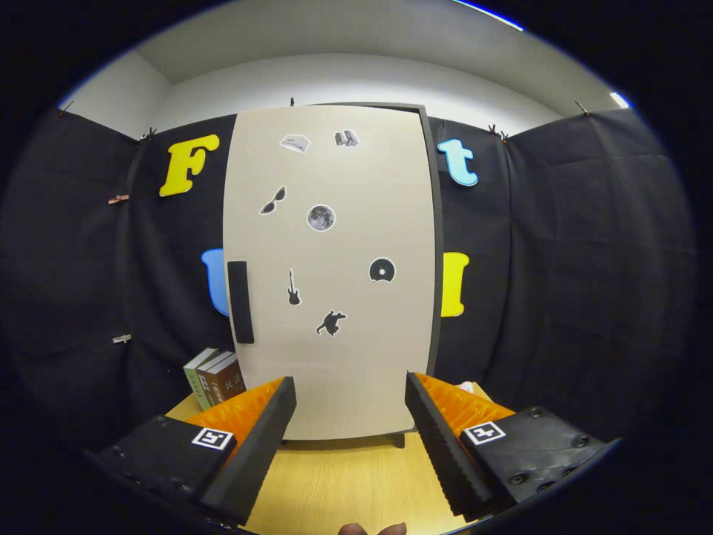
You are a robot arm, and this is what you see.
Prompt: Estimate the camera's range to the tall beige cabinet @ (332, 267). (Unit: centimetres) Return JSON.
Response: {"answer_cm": 35.2}

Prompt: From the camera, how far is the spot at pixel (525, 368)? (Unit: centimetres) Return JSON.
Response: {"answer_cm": 85.8}

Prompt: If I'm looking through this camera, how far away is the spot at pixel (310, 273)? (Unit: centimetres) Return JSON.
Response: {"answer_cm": 34.6}

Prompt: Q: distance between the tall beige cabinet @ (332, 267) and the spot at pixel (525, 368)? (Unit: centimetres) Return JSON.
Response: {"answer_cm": 112.7}

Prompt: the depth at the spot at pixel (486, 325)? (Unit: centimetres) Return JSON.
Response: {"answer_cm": 105.2}

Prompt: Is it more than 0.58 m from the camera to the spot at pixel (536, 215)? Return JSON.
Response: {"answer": true}

